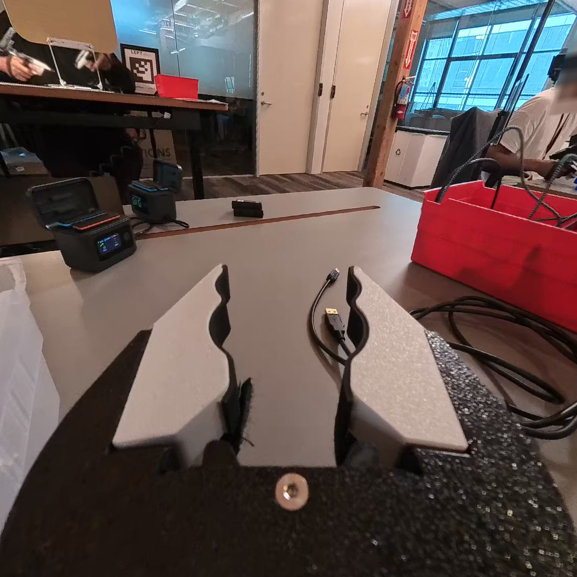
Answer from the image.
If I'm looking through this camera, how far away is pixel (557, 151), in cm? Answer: 173
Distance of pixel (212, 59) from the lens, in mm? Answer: 3286
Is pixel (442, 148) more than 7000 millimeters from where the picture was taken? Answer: no
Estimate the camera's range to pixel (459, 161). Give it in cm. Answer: 188
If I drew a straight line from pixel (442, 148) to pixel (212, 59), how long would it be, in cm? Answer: 329
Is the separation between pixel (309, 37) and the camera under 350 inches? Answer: yes
